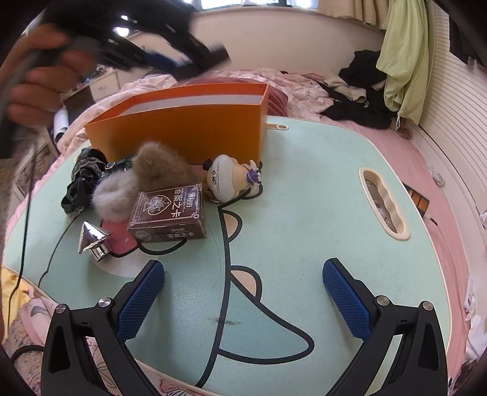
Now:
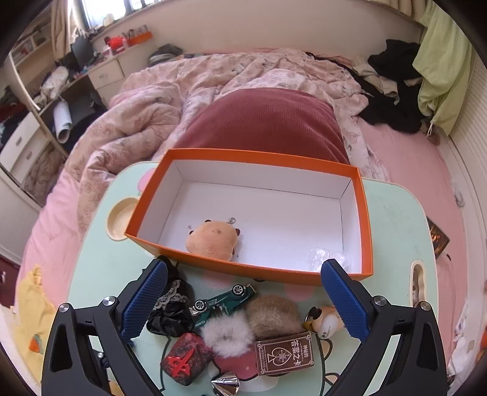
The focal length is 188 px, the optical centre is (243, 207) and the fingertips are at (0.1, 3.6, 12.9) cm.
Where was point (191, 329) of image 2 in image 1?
[92, 192]
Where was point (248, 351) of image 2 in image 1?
[127, 202]
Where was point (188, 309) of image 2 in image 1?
[98, 177]
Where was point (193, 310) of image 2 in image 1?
[101, 175]
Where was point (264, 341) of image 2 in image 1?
[148, 190]
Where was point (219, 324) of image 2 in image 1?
[111, 177]
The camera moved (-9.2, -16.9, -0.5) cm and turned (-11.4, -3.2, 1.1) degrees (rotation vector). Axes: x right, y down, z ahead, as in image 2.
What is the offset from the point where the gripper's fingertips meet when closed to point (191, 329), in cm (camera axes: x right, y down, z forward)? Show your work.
In image 1: (92, 192)
Lens distortion: too large to triangulate
Depth by eye: about 15.3 cm
Right of the camera: about -5.1 cm
Down from the camera: about 12.1 cm
From the fingertips = (right, down, depth) - fingertips = (-5.1, 12.1, 15.3) - (0.1, 3.6, 12.9) = (-5.2, 8.5, 2.4) cm
If I closed now, would that point be between the fingertips? no
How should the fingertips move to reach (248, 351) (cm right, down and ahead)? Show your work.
In image 1: (127, 202)
Lens distortion: too large to triangulate
Depth by eye: about 14.3 cm
Right of the camera: about 0.5 cm
Down from the camera: about 13.9 cm
From the fingertips = (right, down, depth) - fingertips = (0.5, 13.9, 14.3) - (0.1, 3.6, 12.9) = (0.4, 10.3, 1.4) cm
If I closed now, would that point be between the fingertips? no
